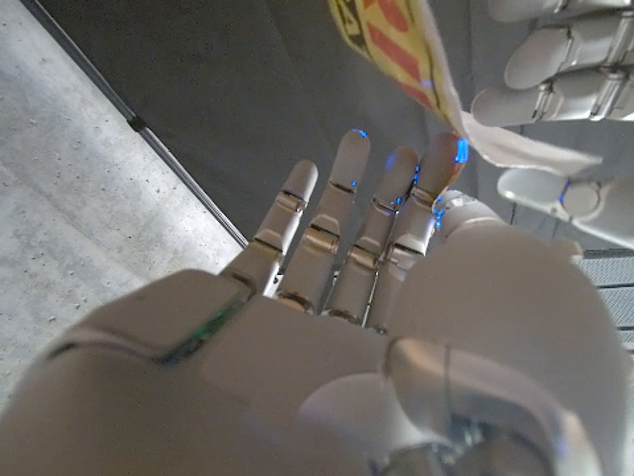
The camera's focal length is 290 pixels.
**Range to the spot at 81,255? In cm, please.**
about 66.1 centimeters

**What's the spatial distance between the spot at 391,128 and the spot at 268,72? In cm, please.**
about 24.3 centimeters

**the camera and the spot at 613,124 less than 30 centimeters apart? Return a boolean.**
false

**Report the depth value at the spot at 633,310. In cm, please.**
about 95.7 centimeters

